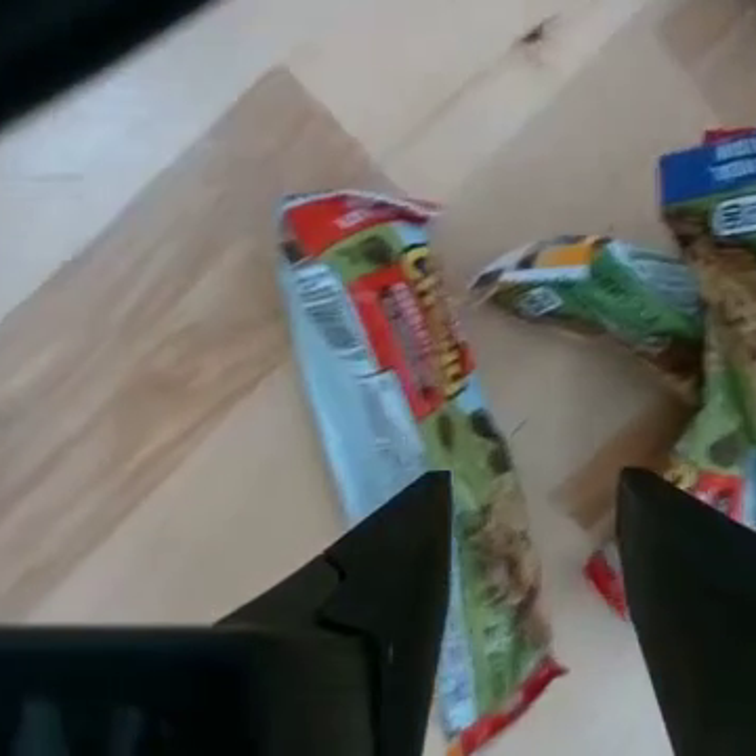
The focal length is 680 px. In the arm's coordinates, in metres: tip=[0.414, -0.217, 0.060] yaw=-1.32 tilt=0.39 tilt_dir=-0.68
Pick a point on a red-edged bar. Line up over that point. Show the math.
Red-edged bar: pixel (400, 421)
Going straight down, the gripper lands at: (466, 452)
Gap right in the picture ~ -0.015 m
Gap up in the picture ~ 0.008 m
Picture right, in the arm's axes = (cos(yaw), sin(yaw)) = (cos(-1.32), sin(-1.32)) = (0.248, -0.969)
Picture up, in the arm's axes = (-sin(yaw), cos(yaw)) = (0.969, 0.248)
Move = gap right * picture right + gap up * picture up = -0.015 * (0.248, -0.969) + 0.008 * (0.969, 0.248) = (0.004, 0.017) m
New position = tip + move = (0.414, -0.217) + (0.004, 0.017) = (0.418, -0.200) m
Distance to move = sqrt(0.004**2 + 0.017**2) = 0.017 m
Lined up already (within 0.02 m)? 0.017 < 0.02, so yes
